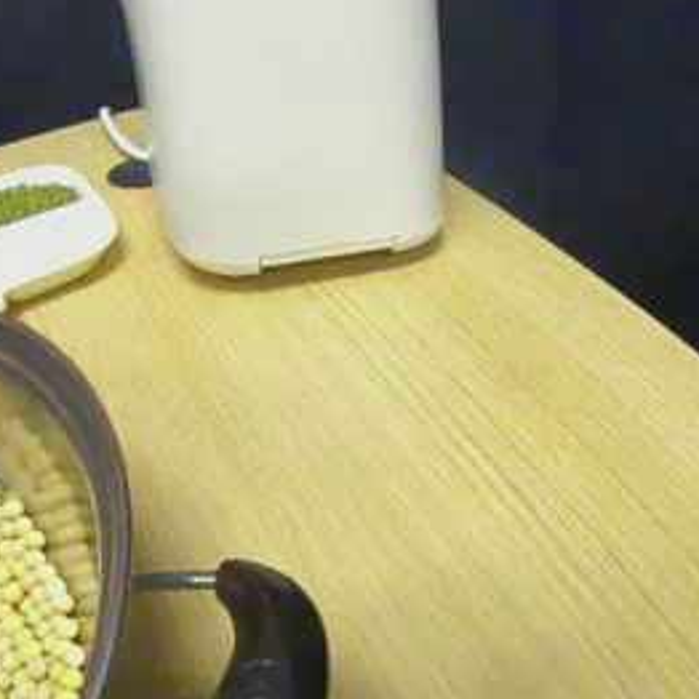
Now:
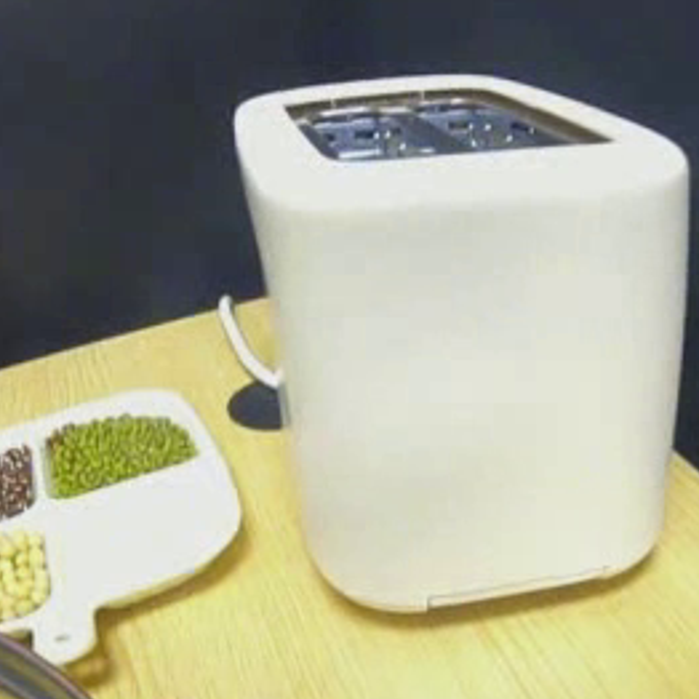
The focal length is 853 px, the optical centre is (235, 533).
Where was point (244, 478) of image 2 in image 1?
[120, 212]
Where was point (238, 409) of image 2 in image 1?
[116, 177]
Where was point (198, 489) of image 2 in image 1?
[83, 217]
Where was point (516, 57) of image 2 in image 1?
out of view
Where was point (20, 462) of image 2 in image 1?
out of view
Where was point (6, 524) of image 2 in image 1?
out of view
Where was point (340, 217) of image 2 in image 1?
out of view
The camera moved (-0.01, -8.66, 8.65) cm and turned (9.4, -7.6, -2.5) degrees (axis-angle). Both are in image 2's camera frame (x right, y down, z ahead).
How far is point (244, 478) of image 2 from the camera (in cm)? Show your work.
Same point in image 1: (120, 212)
Lens distortion: too large to triangulate
Depth ≈ 35.5 cm
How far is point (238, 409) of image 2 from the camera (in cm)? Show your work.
Same point in image 1: (116, 177)
Lens distortion: too large to triangulate
Depth ≈ 40.4 cm
